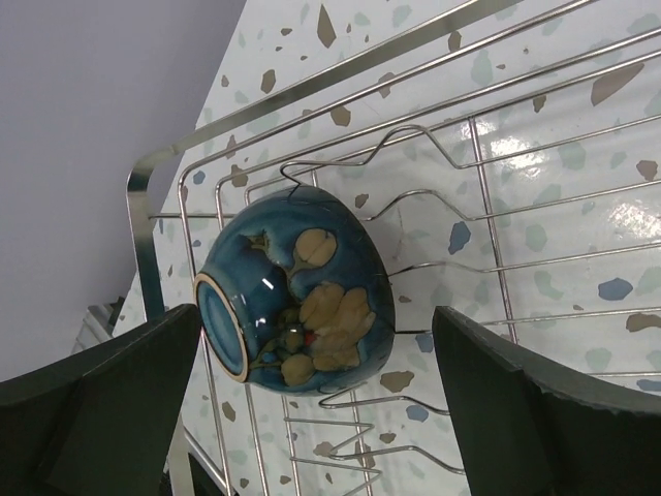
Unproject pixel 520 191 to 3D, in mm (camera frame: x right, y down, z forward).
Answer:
(109, -35, 239)

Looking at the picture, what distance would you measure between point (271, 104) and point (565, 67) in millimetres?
167

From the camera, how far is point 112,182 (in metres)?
0.379

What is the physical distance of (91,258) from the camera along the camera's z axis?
0.418m

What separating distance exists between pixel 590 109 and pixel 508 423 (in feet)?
0.670

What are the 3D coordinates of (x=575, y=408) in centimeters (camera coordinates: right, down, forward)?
(3.8, 2.5, 6.3)

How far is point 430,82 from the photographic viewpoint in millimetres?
262

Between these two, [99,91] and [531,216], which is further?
[99,91]

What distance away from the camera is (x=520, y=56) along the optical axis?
0.235 meters

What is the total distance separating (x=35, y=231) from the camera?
0.354m

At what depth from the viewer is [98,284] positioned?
1.465 feet

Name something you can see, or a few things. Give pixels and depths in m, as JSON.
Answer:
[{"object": "dish rack", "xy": [140, 217], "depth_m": 0.244}, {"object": "blue bowl", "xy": [300, 305], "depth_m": 0.181}]

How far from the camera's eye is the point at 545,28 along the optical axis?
228 mm

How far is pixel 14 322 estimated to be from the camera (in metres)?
0.396

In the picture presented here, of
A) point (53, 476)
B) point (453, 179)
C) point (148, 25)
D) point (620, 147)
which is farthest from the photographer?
point (148, 25)

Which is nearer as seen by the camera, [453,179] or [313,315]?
[313,315]

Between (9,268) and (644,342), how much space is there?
482 millimetres

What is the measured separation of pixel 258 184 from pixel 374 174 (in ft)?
0.338
